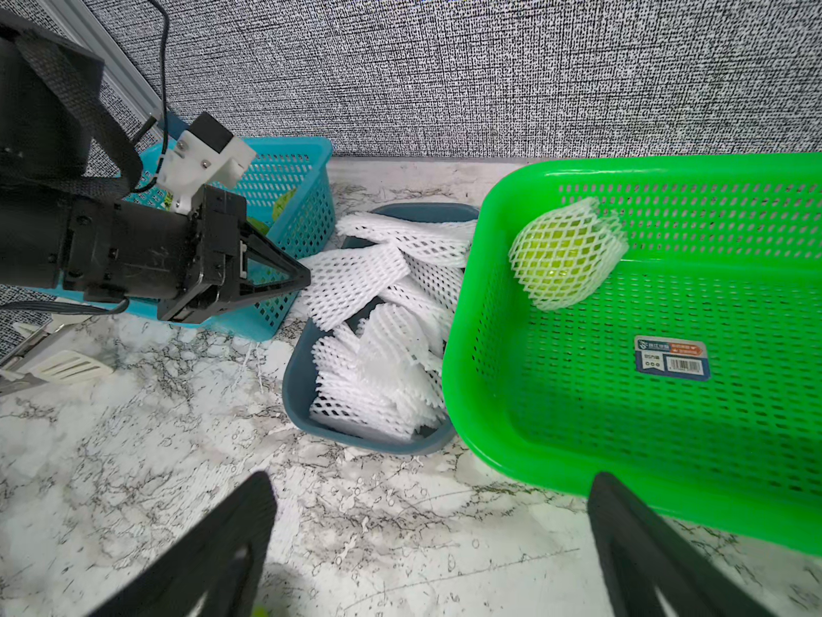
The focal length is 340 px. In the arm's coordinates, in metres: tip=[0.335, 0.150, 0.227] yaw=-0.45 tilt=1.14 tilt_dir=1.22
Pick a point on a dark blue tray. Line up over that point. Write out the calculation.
Dark blue tray: pixel (300, 378)
Spot straight below the gripper: (498, 555)
Gap right in the image ≈ -0.162 m
Gap up in the image ≈ 0.122 m
Image right, in the arm's axes = (cos(yaw), sin(yaw)) = (cos(-0.45), sin(-0.45)) = (0.900, -0.435)
Image up, in the arm's axes = (-sin(yaw), cos(yaw)) = (0.435, 0.900)
Move = gap right · image right + gap up · image up = -0.162 · (0.900, -0.435) + 0.122 · (0.435, 0.900) = (-0.093, 0.180) m
New position = tip + move = (0.335, 0.150) + (-0.093, 0.180) = (0.242, 0.330) m
Distance to move = √((-0.093)² + 0.180²) = 0.203 m
Lined up already (within 0.02 m)? 0.203 ≥ 0.02, so no
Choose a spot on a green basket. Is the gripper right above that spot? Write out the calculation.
Green basket: pixel (783, 262)
Spot straight below the gripper: (498, 555)
Gap right in the image ≈ 0.284 m
Gap up in the image ≈ 0.203 m
Image right, in the arm's axes = (cos(yaw), sin(yaw)) = (cos(-0.45), sin(-0.45)) = (0.900, -0.435)
Image up, in the arm's axes = (-sin(yaw), cos(yaw)) = (0.435, 0.900)
Move = gap right · image right + gap up · image up = 0.284 · (0.900, -0.435) + 0.203 · (0.435, 0.900) = (0.344, 0.059) m
New position = tip + move = (0.335, 0.150) + (0.344, 0.059) = (0.679, 0.209) m
Distance to move = √(0.344² + 0.059²) = 0.349 m
Lined up (within 0.02 m)? 0.349 ≥ 0.02, so no
